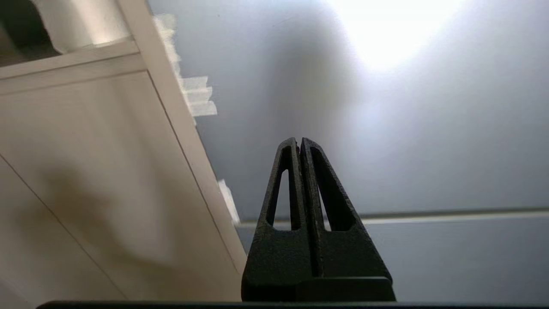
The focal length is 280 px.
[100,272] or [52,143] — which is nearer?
[52,143]

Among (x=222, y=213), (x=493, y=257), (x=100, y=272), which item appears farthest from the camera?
(x=100, y=272)

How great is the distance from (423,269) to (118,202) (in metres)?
0.667

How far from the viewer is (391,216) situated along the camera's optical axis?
0.473 m

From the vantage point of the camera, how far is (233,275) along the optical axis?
2.454 feet

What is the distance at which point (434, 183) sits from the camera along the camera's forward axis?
42.5 centimetres

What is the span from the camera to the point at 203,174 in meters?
0.558

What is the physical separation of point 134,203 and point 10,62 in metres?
0.352

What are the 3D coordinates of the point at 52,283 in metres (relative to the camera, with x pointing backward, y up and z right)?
(-0.969, -0.459, -0.795)

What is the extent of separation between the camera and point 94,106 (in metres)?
0.510

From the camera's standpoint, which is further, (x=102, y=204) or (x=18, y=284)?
(x=18, y=284)

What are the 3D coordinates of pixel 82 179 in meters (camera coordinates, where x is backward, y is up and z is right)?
(-0.632, -0.058, -0.448)

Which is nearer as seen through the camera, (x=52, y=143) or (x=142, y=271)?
(x=52, y=143)

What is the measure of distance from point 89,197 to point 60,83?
0.970 feet

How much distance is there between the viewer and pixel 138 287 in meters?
0.878

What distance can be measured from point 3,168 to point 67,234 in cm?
23.4

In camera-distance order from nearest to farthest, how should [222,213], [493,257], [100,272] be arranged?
[493,257] < [222,213] < [100,272]

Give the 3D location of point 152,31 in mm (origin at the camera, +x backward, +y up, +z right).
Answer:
(-406, 183, -182)

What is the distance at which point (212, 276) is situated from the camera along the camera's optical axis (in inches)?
30.23

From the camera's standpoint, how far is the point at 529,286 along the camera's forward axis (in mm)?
465

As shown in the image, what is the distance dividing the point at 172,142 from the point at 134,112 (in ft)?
0.282

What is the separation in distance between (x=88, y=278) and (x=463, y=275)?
1063mm

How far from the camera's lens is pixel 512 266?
0.446 metres
